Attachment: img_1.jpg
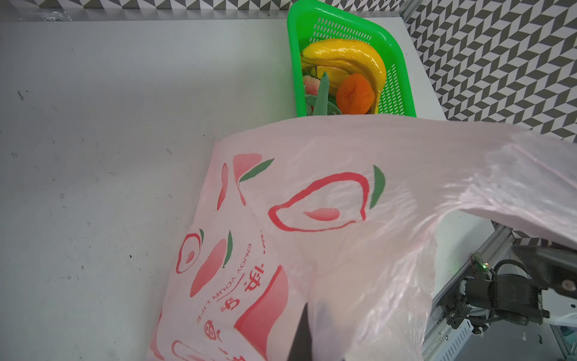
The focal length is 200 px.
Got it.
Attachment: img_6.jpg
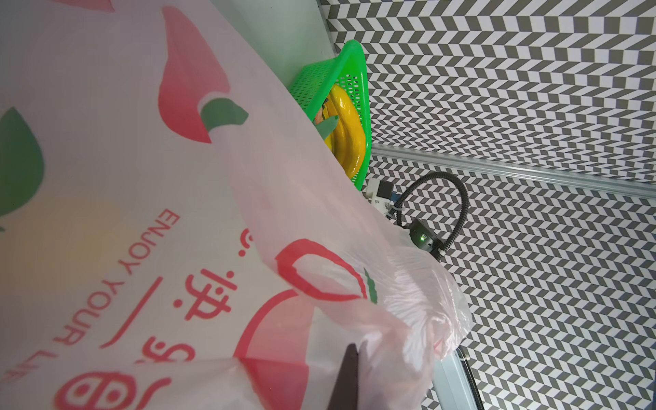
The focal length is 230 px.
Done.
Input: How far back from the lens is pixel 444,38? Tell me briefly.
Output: I'd say 0.452 m.
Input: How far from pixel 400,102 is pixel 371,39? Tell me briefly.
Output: Straight line: 0.201 m.
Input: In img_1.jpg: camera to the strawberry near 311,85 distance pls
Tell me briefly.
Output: About 0.411 m.
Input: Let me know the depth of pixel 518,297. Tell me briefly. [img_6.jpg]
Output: Pixel 518,297 sits about 0.750 m away.
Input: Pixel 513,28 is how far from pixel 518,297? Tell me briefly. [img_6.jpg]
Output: 0.701 m
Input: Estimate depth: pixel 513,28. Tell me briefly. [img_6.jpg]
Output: About 0.401 m.
